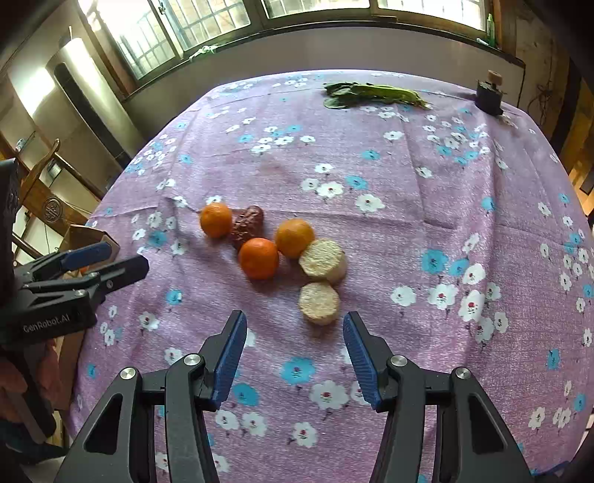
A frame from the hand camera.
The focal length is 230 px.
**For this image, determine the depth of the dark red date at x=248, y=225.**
About 196 mm from the camera.

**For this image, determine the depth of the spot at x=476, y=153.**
About 198 mm from the camera.

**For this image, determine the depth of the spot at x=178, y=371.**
About 65 mm from the camera.

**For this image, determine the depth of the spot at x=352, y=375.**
About 140 mm from the camera.

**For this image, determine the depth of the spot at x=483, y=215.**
About 144 mm from the camera.

